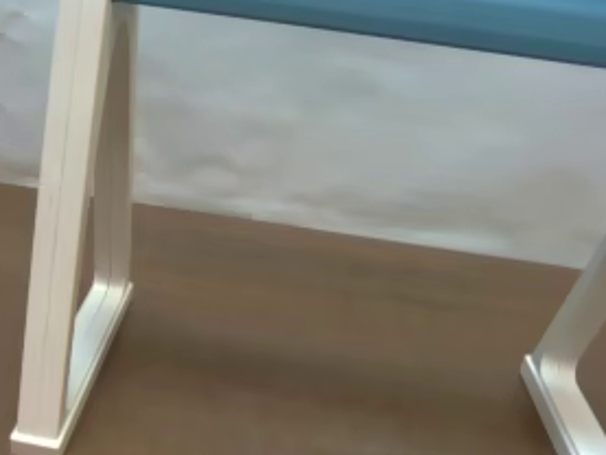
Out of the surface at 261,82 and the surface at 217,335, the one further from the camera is the surface at 261,82.
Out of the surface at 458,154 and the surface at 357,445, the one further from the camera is the surface at 458,154.
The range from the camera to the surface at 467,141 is 61.8 cm.
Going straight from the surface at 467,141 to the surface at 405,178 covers 5.4 cm.
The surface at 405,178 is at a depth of 62.5 cm.
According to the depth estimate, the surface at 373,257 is 60.6 cm from the camera.
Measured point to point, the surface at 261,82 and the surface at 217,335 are 23.0 cm apart.
